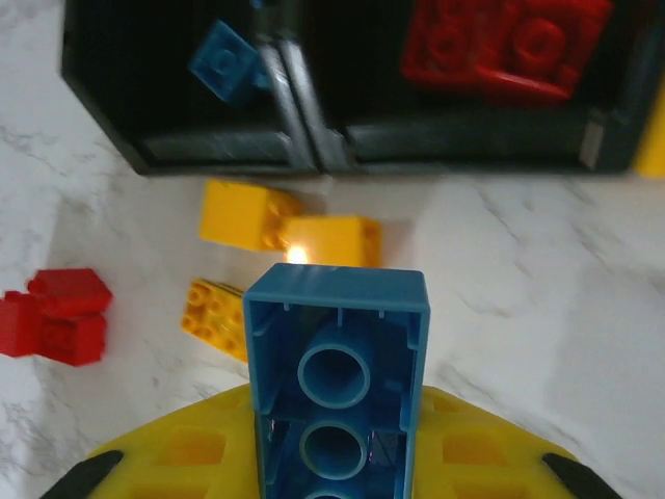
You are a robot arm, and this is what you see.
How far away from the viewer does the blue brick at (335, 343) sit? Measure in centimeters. ~7.1cm
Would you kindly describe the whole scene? A yellow gripper holds a blue toy brick with its hollow underside facing the camera. Below it, yellow and red bricks lie on a white, marble-patterned surface. At the top, a dark divided container holds a blue brick on one side and red bricks on the other.
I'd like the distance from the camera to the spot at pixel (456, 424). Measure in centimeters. ~7.2cm
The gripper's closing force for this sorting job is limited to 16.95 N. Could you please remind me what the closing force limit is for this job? The limit is 16.95 N.
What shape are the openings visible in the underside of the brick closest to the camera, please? The openings are round, like the ends of hollow tubes.
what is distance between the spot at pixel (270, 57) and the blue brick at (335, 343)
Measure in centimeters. ~12.2cm
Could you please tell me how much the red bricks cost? Sorry, the photo can't show that.
